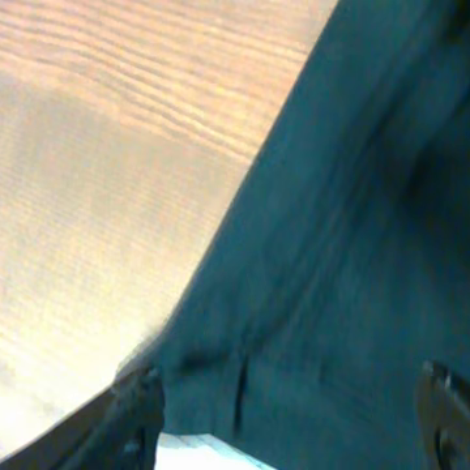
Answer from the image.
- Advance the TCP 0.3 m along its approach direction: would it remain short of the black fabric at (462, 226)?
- No
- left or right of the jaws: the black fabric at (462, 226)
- Right
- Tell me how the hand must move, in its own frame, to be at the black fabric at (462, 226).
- 0.096 m right, 0.027 m down and 0.143 m forward
